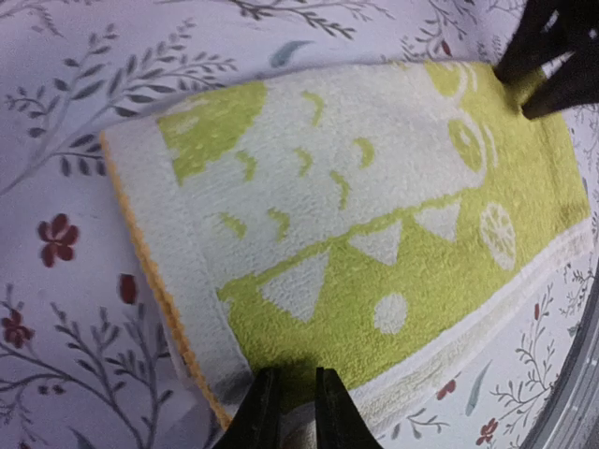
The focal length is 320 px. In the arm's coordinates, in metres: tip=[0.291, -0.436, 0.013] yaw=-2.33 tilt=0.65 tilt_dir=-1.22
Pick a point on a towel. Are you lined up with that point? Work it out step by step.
Towel: at (357, 220)
Going straight down, the gripper lands at: (296, 379)
Offset right in the picture: about 0.021 m
Offset up in the picture: about 0.053 m
Picture right, in the arm's axes = (cos(yaw), sin(yaw)) = (cos(-2.33), sin(-2.33)) = (-0.688, -0.725)
Picture up, in the arm's axes = (-sin(yaw), cos(yaw)) = (0.725, -0.688)
Move = offset right * picture right + offset up * picture up = 0.021 * (-0.688, -0.725) + 0.053 * (0.725, -0.688) = (0.024, -0.052) m
Target = tip + move = (0.291, -0.436) + (0.024, -0.052) = (0.315, -0.488) m
Distance to move = sqrt(0.024^2 + (-0.052)^2) = 0.057 m
Lined up (within 0.02 m)? 0.057 >= 0.02, so no
